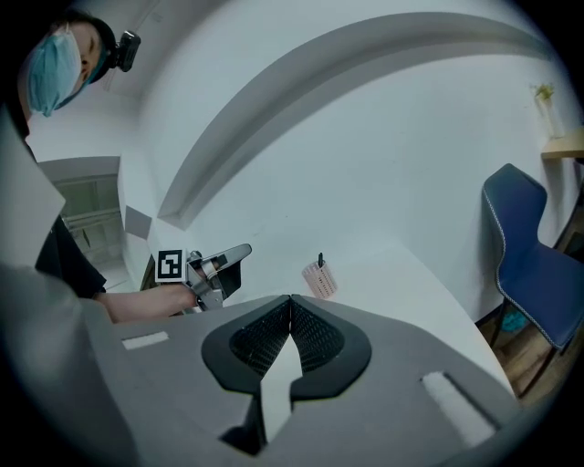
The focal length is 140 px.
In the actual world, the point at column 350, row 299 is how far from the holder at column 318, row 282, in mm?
119 millimeters
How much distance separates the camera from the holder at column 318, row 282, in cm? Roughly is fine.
40 centimeters
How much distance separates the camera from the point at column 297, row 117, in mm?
436 millimeters
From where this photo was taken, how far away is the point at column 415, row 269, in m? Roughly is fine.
0.35 meters
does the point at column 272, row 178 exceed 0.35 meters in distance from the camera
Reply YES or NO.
YES
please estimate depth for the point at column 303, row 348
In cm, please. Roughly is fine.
8 centimeters
